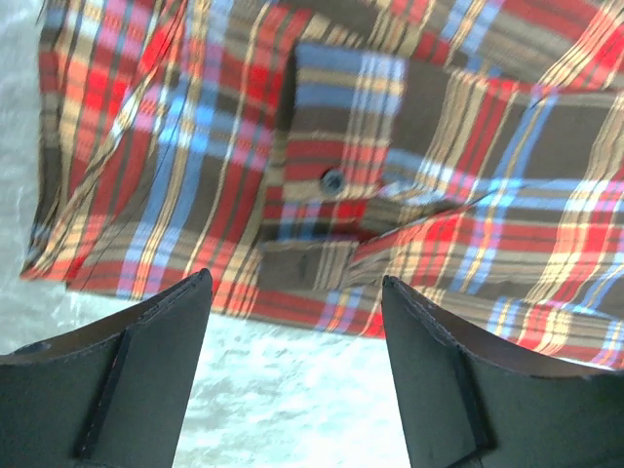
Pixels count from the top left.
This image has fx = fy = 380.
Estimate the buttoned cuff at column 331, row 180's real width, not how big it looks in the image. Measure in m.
0.048 metres.
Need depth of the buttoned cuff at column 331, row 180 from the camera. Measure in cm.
18.6 centimetres.
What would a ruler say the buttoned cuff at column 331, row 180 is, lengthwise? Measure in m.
0.069 metres.
